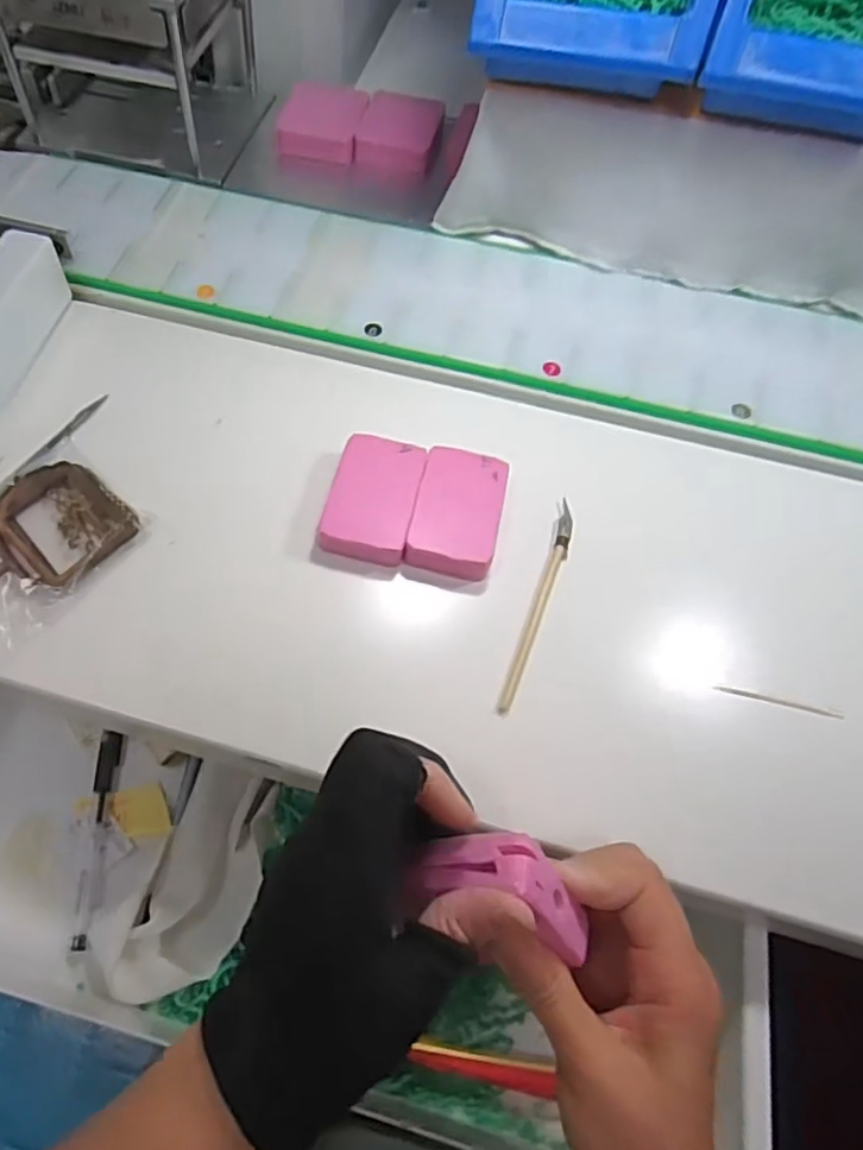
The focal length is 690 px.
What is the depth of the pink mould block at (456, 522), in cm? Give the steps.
Edge pixels: (473, 452), (442, 575)
True size across the view ≈ 6.9 cm
Size in the image = sqrt((473 - 442)^2 + (575 - 452)^2) = 127 px
Distance = focal length * true size / size in the image = 690 * 6.9 / 127 = 37.5 cm
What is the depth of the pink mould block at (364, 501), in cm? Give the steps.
Edge pixels: (386, 439), (355, 560)
True size across the view ≈ 6.8 cm
Size in the image = sqrt((386 - 355)^2 + (560 - 439)^2) = 125 px
Distance = focal length * true size / size in the image = 690 * 6.8 / 125 = 37.5 cm
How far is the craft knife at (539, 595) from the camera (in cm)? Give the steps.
Edge pixels: (569, 505), (503, 716)
True size across the view ≈ 11.5 cm
Size in the image = sqrt((569 - 503)^2 + (716 - 505)^2) = 221 px
Distance = focal length * true size / size in the image = 690 * 11.5 / 221 = 35.9 cm
